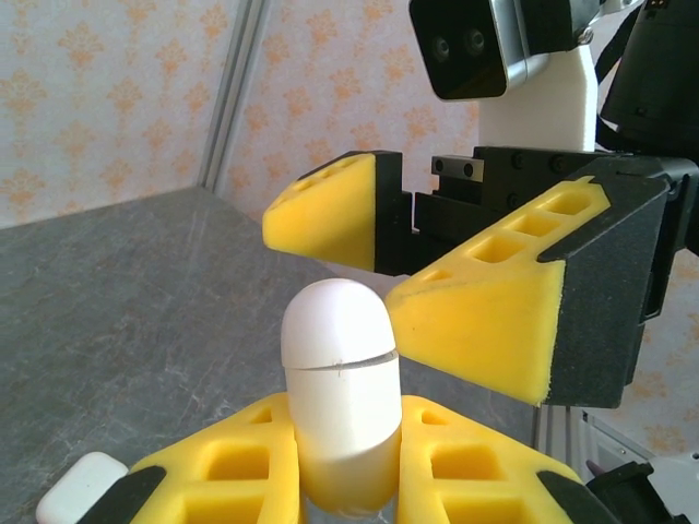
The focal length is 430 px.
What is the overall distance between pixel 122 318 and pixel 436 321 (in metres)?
0.485

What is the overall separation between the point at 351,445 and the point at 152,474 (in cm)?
3.1

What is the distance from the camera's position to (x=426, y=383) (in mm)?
606

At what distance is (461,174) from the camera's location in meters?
0.194

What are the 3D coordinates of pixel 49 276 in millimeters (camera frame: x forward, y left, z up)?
(502, 347, -16)

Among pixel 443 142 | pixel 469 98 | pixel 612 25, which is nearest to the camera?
pixel 469 98

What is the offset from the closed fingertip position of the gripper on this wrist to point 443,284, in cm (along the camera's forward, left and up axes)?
(0.2, -2.1, 3.0)

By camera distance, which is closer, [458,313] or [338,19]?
[458,313]

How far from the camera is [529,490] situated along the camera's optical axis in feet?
0.206

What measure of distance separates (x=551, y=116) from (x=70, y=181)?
2.160 ft

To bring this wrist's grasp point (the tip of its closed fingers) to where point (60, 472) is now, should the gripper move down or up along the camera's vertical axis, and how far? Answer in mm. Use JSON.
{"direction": "down", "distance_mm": 133}

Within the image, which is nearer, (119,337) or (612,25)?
(119,337)

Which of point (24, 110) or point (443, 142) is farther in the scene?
point (443, 142)

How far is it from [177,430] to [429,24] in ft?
1.312

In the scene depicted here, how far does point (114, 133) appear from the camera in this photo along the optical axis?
0.637m

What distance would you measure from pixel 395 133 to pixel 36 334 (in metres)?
0.550

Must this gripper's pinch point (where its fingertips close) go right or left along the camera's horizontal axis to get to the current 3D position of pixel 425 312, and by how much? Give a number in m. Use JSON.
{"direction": "right", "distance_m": 0.017}

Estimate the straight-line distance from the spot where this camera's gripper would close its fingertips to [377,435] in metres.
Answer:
0.023

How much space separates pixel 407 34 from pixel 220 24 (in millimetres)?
307

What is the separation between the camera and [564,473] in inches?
2.63

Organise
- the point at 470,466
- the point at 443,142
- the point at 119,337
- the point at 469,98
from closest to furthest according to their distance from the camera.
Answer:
the point at 470,466 → the point at 469,98 → the point at 119,337 → the point at 443,142

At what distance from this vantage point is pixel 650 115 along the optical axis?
0.178 metres

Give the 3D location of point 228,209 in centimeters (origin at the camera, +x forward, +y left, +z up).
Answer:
(79.9, 21.5, 10.0)

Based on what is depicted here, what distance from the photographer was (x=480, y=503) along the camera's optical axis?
0.060 m

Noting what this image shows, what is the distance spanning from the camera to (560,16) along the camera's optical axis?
5.31 inches

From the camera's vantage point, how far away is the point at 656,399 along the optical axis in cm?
63.7

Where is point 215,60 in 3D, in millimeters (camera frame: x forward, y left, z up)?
(728, 219, 346)
